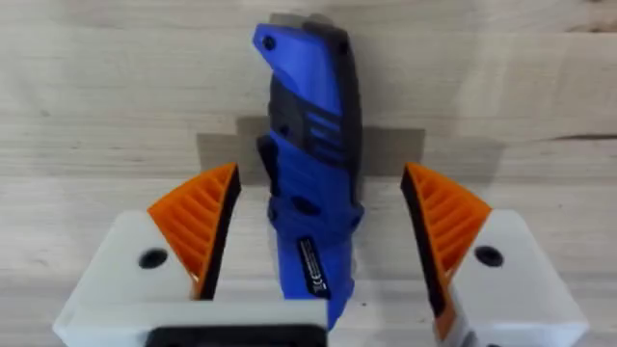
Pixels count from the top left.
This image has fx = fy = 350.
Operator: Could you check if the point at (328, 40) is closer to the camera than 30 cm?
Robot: yes
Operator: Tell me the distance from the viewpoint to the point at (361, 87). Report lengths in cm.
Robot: 20.2 cm
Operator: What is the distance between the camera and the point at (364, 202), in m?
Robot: 0.240 m
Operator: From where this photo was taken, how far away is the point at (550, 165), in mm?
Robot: 226 mm
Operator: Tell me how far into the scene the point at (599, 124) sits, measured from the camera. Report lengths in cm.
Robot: 21.2 cm
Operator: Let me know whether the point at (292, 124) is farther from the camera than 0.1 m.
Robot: yes
